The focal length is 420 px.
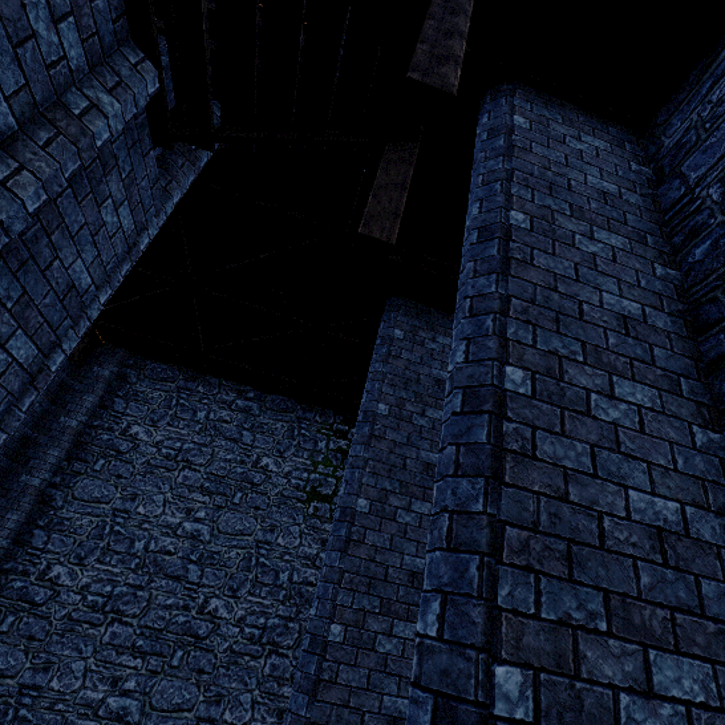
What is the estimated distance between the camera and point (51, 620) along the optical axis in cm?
964

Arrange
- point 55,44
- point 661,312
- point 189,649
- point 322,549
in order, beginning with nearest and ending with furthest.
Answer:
point 55,44, point 661,312, point 189,649, point 322,549

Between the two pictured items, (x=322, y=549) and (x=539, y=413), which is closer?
(x=539, y=413)

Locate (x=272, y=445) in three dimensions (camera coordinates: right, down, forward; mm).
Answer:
(-2522, 2347, 12390)

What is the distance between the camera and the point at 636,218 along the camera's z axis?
12.2ft

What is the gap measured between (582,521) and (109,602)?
11.2 metres

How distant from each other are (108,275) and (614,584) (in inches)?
181

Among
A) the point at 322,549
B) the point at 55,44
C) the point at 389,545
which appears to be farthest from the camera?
the point at 322,549

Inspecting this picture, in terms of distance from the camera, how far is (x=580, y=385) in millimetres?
2645

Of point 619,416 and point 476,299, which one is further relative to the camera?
point 476,299

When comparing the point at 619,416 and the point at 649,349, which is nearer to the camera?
the point at 619,416

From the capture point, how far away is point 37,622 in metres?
9.58

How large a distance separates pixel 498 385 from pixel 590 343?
0.84 m

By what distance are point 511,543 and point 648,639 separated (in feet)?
2.50

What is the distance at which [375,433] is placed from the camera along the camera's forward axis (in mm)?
6592

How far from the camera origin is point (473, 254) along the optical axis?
3250 millimetres

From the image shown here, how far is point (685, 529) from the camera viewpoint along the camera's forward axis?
2.33m

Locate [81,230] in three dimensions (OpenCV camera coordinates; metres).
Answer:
(-2.26, -1.08, 3.50)

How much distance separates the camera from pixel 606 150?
421cm

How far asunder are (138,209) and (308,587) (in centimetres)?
984

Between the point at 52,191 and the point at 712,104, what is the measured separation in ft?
17.8

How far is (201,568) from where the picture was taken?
1065 centimetres

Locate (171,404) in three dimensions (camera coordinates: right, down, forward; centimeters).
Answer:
(-533, 115, 1230)
